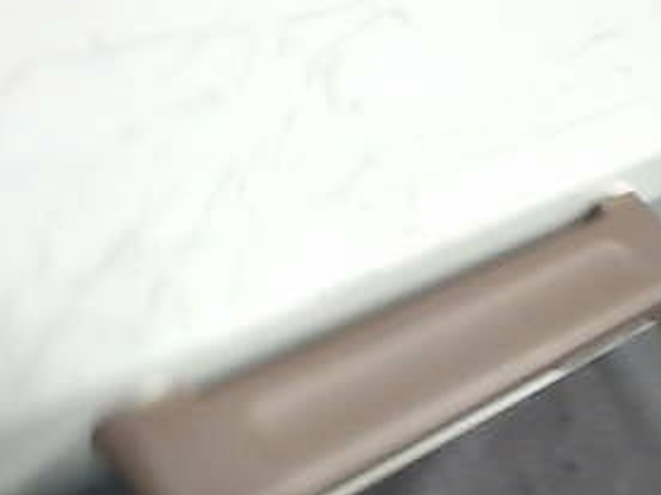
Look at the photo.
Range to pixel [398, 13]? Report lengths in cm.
23.6 cm
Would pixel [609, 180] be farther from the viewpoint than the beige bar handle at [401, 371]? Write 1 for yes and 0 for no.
1
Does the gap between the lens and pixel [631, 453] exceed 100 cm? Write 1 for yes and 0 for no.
0
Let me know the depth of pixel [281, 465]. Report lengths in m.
0.181 m
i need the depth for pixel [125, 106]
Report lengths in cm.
19.9 cm
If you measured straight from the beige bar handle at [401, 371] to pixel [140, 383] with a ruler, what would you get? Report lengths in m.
0.049 m
